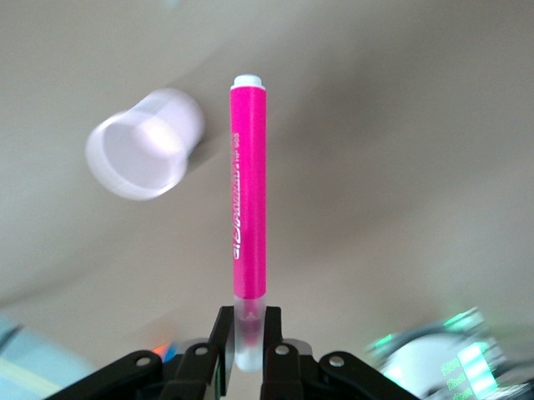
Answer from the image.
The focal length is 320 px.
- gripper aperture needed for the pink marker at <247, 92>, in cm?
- 1.4 centimeters.
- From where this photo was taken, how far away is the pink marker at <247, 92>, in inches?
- 4.7 inches.
